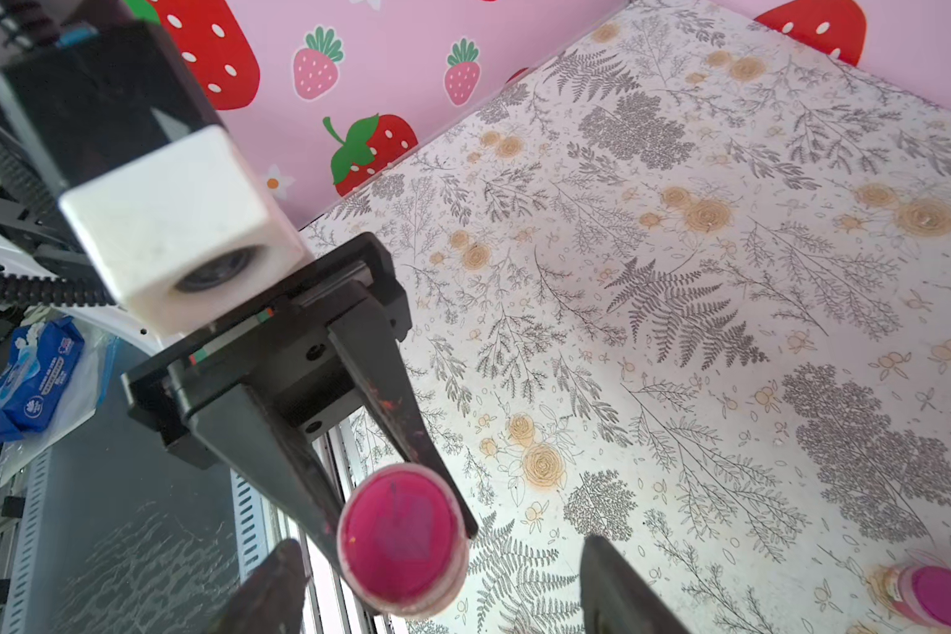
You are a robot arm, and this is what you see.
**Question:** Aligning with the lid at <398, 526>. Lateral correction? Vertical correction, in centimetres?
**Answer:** Left 1.1 centimeters / up 0.1 centimeters.

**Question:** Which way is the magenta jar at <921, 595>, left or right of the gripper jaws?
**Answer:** Right.

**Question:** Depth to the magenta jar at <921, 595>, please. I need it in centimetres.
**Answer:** 26.4 centimeters.

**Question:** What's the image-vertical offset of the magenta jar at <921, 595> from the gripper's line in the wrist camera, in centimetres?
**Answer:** Down 17.2 centimeters.

